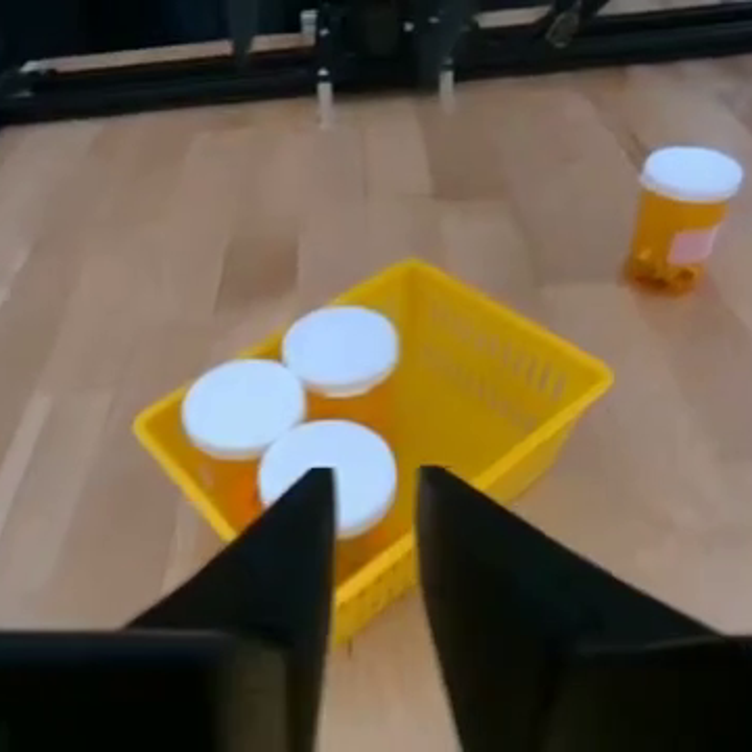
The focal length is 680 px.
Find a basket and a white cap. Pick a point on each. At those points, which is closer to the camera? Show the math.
Basket: pixel (494, 385), depth ≈ 30.1 cm
White cap: pixel (337, 445), depth ≈ 22.0 cm
Comparison: 22.0 < 30.1
Answer: white cap
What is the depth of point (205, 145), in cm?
56.0
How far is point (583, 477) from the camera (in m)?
0.285
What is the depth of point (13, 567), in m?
0.280
